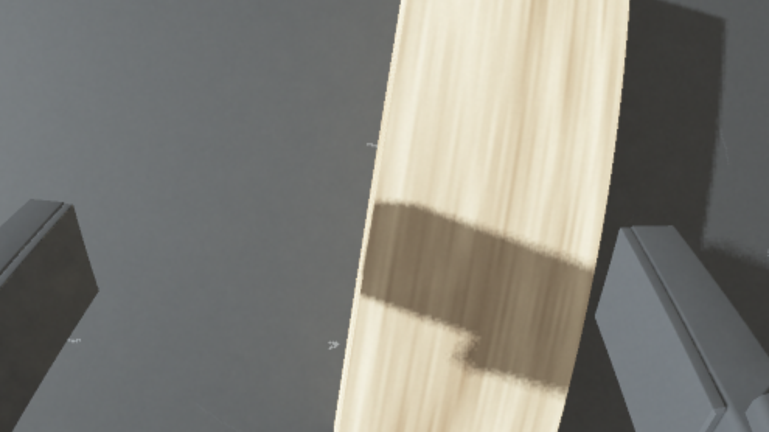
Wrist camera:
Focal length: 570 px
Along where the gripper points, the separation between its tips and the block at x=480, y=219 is 0.039 m.
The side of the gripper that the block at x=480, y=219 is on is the right.
